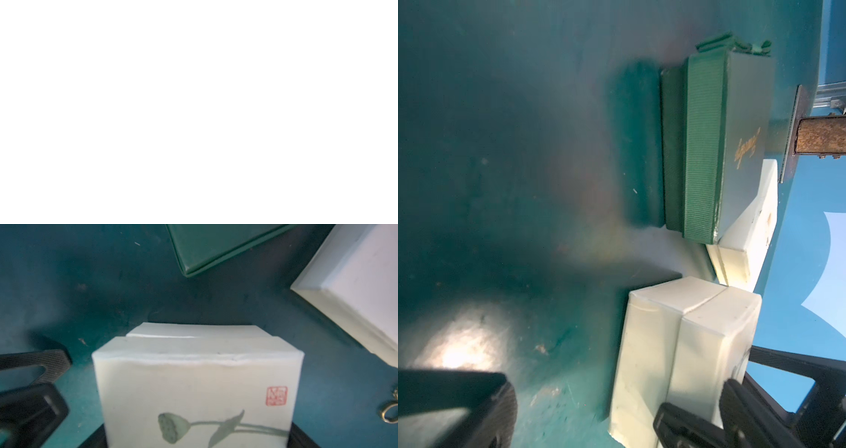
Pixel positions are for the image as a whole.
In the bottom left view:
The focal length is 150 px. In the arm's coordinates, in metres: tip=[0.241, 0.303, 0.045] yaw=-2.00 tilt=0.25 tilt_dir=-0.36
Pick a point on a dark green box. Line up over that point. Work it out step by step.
Dark green box: pixel (235, 233)
Spot straight below the gripper: (194, 421)
Gap right in the image ≈ 0.019 m
Gap up in the image ≈ 0.098 m
Image right, in the arm's axes = (cos(yaw), sin(yaw)) = (cos(-2.00), sin(-2.00)) = (-0.416, -0.909)
Image up, in the arm's axes = (-sin(yaw), cos(yaw)) = (0.909, -0.416)
Move = gap right * image right + gap up * image up = 0.019 * (-0.416, -0.909) + 0.098 * (0.909, -0.416) = (0.081, -0.058) m
New position = tip + move = (0.241, 0.303) + (0.081, -0.058) = (0.322, 0.245) m
Distance to move = sqrt(0.081^2 + (-0.058)^2) = 0.100 m
Already lined up (within 0.02 m)? 0.100 >= 0.02, so no
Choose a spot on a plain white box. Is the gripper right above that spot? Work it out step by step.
Plain white box: pixel (365, 285)
Spot straight below the gripper: (194, 421)
Gap right in the image ≈ 0.086 m
Gap up in the image ≈ 0.076 m
Image right, in the arm's axes = (cos(yaw), sin(yaw)) = (cos(-2.00), sin(-2.00)) = (-0.416, -0.909)
Image up, in the arm's axes = (-sin(yaw), cos(yaw)) = (0.909, -0.416)
Move = gap right * image right + gap up * image up = 0.086 * (-0.416, -0.909) + 0.076 * (0.909, -0.416) = (0.033, -0.110) m
New position = tip + move = (0.241, 0.303) + (0.033, -0.110) = (0.274, 0.193) m
Distance to move = sqrt(0.033^2 + (-0.110)^2) = 0.115 m
Lined up (within 0.02 m)? 0.115 >= 0.02, so no
